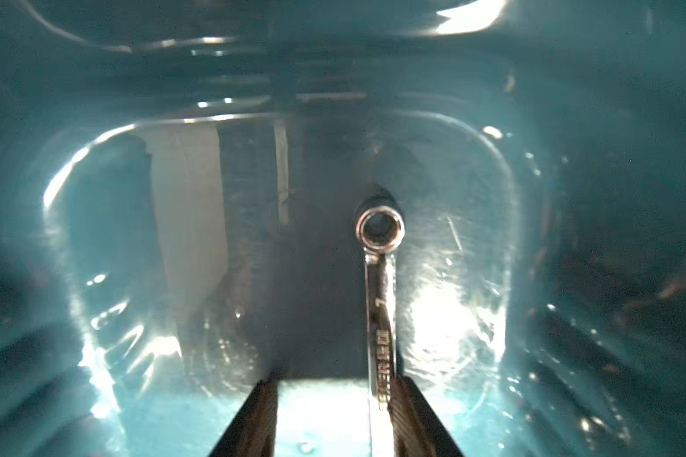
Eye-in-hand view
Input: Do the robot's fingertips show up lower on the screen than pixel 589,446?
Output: no
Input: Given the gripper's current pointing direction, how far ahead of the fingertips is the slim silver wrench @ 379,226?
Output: around 0.9 cm
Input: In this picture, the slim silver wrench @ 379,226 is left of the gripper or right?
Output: right
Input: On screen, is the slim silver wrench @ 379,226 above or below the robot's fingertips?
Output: above
